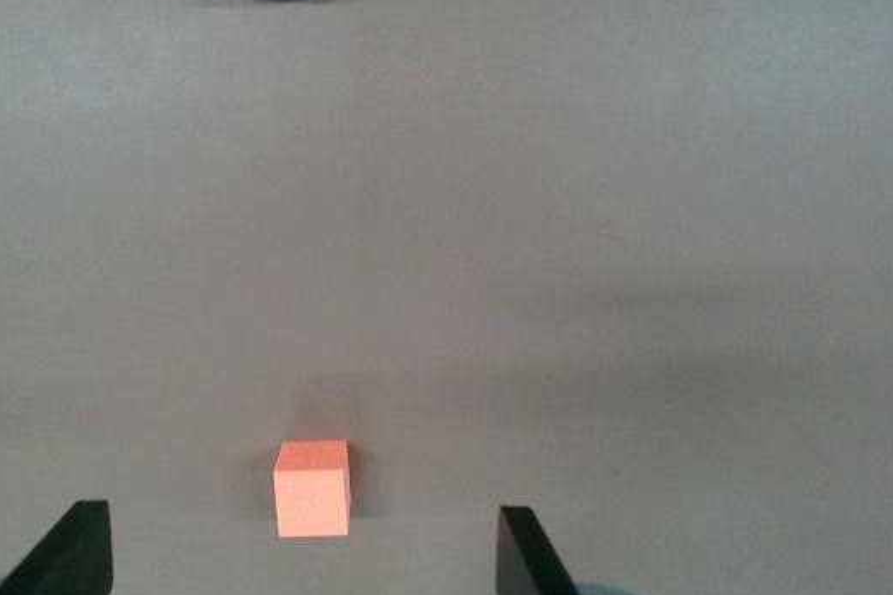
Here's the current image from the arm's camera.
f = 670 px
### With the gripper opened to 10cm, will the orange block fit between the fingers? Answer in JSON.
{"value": true}

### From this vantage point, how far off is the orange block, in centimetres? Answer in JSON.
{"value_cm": 57.4}

